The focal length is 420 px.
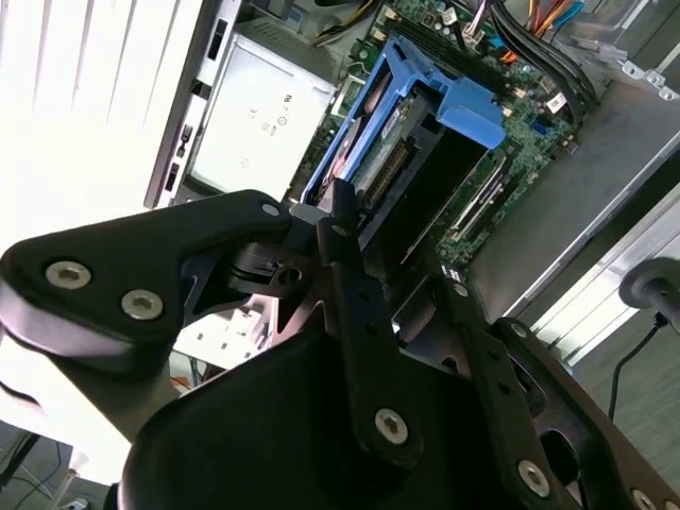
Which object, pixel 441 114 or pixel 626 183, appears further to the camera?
pixel 626 183

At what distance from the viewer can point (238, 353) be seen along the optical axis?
2.208ft

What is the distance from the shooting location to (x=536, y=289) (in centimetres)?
37.5

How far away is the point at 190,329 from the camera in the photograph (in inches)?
25.67

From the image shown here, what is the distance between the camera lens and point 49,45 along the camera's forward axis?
1.445ft

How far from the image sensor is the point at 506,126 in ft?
1.465

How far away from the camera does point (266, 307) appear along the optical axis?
60.7 centimetres

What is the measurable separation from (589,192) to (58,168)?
59.1cm

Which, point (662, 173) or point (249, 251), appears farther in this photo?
point (662, 173)

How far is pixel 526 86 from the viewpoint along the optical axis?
1.387 feet

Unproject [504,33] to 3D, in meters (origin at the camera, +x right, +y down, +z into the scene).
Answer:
(0.139, -0.184, 0.351)

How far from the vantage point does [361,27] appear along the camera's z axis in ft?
1.338

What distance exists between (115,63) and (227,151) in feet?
0.752

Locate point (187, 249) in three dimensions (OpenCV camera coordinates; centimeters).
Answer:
(-3.0, -0.1, 8.4)

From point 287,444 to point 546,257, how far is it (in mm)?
373

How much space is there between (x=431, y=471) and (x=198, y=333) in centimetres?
63.6

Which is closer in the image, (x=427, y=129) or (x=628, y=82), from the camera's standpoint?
(x=427, y=129)

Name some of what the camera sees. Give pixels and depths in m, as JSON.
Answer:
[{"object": "disk", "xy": [468, 111], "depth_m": 0.116}]
